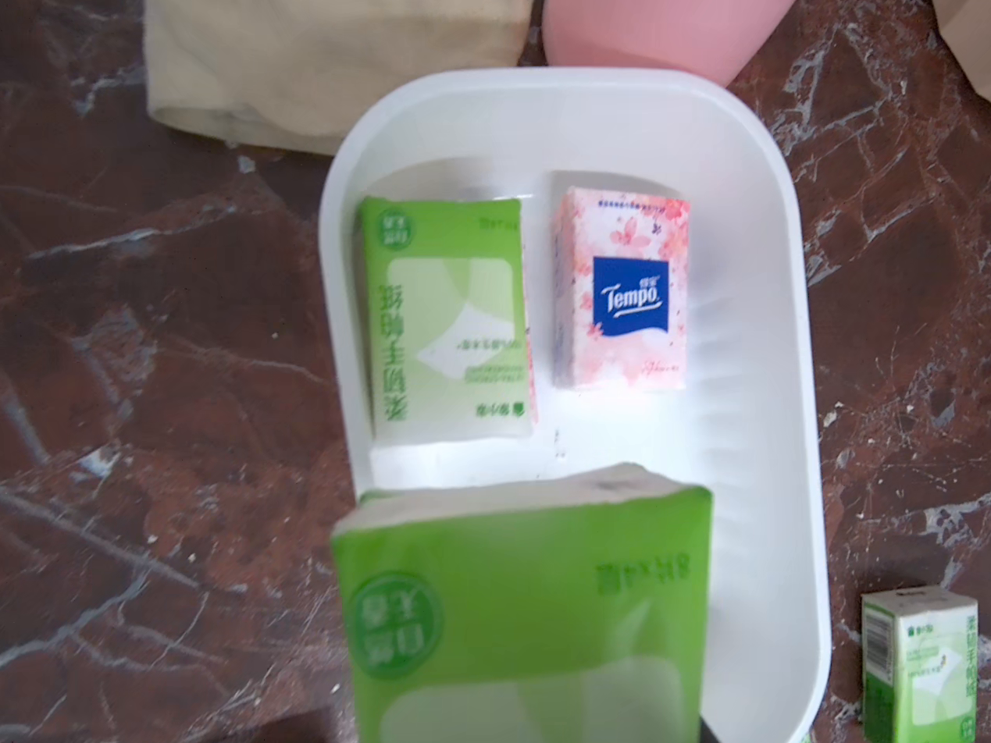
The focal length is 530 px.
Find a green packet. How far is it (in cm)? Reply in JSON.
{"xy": [529, 595], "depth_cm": 6.7}
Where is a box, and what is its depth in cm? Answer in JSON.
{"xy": [919, 621], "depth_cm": 26.3}
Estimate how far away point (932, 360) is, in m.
0.291
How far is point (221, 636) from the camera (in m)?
0.212
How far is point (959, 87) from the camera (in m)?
0.284
